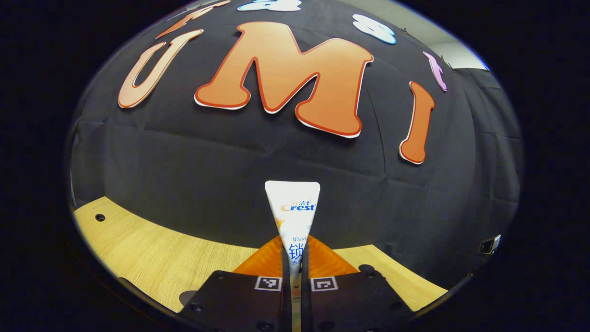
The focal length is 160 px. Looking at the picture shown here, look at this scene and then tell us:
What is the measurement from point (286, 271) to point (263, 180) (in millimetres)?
249

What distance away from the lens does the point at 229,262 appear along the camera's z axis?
281 mm

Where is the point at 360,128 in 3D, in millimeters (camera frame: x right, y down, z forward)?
(149, -98, 318)

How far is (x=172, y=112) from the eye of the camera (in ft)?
0.773

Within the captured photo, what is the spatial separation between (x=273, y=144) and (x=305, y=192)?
0.206 metres

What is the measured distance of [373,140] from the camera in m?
0.338

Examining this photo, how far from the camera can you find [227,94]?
0.255 metres

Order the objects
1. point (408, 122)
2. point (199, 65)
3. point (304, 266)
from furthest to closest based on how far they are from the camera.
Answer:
point (408, 122) > point (199, 65) > point (304, 266)

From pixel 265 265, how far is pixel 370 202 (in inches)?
14.67

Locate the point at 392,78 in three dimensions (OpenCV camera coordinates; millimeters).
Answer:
(295, -302, 322)

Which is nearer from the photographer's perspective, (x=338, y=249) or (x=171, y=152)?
(x=171, y=152)

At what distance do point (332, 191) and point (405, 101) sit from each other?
391mm

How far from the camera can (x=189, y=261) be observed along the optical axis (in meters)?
0.229

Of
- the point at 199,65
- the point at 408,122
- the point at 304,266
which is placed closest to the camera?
the point at 304,266

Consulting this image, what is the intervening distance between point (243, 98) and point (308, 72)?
155mm

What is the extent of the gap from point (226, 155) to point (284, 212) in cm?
22.8

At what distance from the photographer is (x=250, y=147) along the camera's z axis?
0.954 ft

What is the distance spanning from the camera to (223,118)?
0.877 feet

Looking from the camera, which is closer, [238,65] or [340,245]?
[238,65]

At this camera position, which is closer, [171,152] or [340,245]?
[171,152]

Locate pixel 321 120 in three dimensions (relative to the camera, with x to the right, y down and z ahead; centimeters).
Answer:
(5.4, -10.6, 29.8)

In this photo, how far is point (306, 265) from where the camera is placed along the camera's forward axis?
8.2 centimetres

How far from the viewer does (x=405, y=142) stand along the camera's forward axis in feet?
1.182
